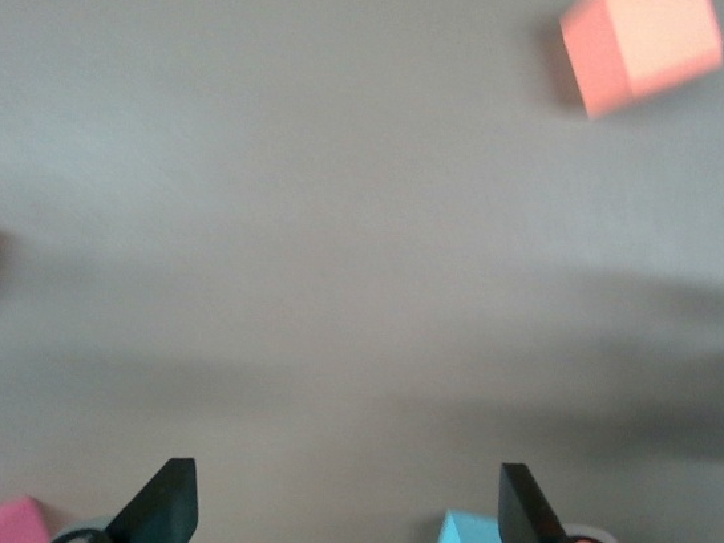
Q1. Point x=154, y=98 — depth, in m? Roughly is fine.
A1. Roughly 0.35 m

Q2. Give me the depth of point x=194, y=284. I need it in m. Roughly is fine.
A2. Roughly 0.36 m

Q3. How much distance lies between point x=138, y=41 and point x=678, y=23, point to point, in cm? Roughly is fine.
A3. Roughly 34 cm

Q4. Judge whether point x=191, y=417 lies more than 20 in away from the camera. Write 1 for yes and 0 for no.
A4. 0

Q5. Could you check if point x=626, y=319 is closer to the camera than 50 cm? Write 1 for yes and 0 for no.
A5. 1

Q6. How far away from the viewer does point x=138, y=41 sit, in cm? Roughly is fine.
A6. Roughly 35 cm

